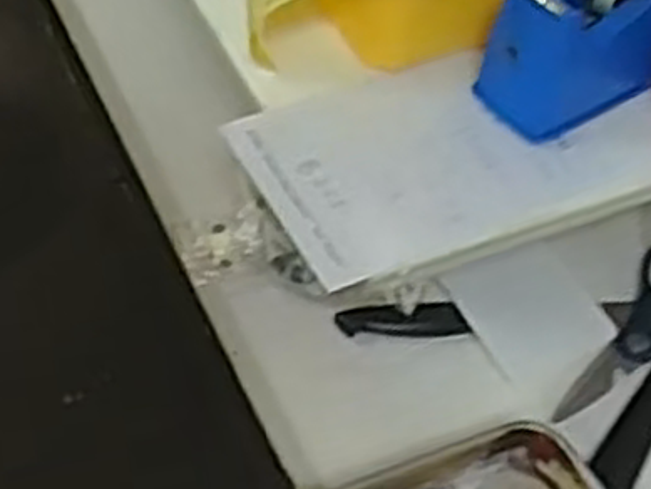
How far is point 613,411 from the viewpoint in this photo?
2.533 ft

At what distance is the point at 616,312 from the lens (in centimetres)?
83.1

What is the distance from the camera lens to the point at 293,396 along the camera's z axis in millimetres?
763

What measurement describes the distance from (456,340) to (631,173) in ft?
0.572

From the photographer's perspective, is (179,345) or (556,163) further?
(179,345)

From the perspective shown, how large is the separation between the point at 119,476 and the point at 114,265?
0.508 ft

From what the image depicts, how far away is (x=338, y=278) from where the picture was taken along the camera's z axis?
2.047 feet

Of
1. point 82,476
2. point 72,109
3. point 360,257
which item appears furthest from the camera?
point 72,109

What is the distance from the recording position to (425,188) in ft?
2.186

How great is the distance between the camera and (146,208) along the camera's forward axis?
2.771 ft

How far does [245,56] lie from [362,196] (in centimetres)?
13.7

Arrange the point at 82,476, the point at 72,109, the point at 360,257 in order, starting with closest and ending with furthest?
the point at 360,257 < the point at 82,476 < the point at 72,109

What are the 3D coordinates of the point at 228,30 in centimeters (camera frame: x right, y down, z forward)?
(-6.1, -13.5, 74.6)

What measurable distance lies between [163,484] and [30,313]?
0.515ft

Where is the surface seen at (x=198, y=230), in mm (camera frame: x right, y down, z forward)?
(-86, -10, 802)

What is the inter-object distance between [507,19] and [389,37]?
91 millimetres

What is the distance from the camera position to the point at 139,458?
742mm

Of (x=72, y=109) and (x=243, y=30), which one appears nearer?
(x=243, y=30)

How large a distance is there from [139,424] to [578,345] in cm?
29.1

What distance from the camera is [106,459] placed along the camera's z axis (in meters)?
0.741

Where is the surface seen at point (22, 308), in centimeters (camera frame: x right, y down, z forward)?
(-20.8, 4.4, 80.9)

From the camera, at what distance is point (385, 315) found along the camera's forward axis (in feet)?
2.595
